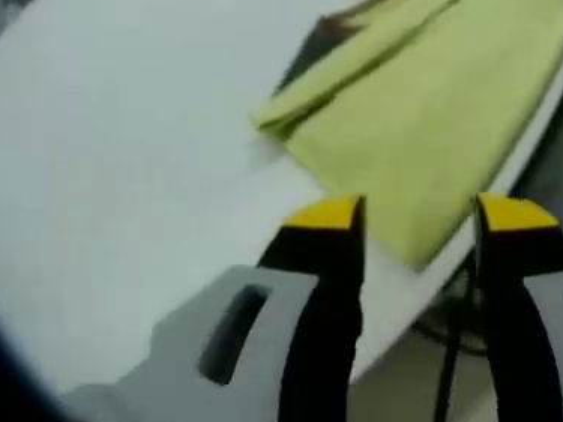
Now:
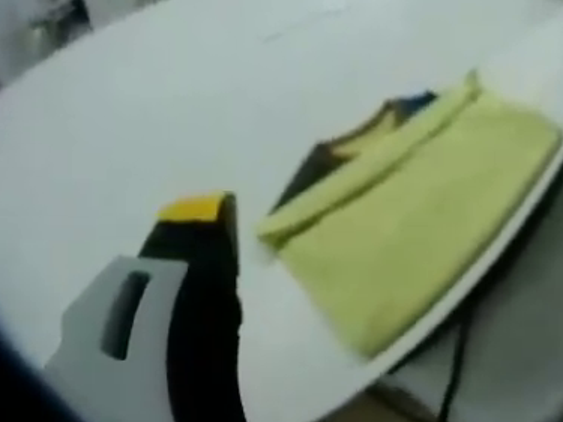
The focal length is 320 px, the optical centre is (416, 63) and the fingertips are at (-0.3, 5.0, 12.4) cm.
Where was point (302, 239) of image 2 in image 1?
[313, 122]
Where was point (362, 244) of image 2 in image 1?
[389, 119]
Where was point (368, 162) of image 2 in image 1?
[382, 32]
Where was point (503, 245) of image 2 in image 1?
[549, 114]
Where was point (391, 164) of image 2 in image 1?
[408, 32]
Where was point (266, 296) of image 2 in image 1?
[271, 199]
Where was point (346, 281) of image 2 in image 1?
[374, 169]
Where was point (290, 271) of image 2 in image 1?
[301, 164]
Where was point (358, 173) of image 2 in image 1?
[372, 43]
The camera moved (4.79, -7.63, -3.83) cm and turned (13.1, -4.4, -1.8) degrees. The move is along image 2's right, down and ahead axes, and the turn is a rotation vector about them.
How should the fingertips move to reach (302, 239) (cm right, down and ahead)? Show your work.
Same point in image 1: (313, 122)
Lens distortion: too large to triangulate
Estimated depth: about 27.1 cm
Right of the camera: about -11.5 cm
Down from the camera: about 17.6 cm
Offset = (right, down, depth) - fingertips = (-11.5, 17.6, 27.1) - (-0.3, 5.0, 12.4) = (-11.2, 12.6, 14.7) cm
Between the fingers? no
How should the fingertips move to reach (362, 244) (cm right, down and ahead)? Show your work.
Same point in image 1: (389, 119)
Lens distortion: too large to triangulate
Estimated depth: about 27.4 cm
Right of the camera: about -5.3 cm
Down from the camera: about 17.6 cm
Offset = (right, down, depth) - fingertips = (-5.3, 17.6, 27.4) - (-0.3, 5.0, 12.4) = (-5.0, 12.6, 15.0) cm
Between the fingers? no
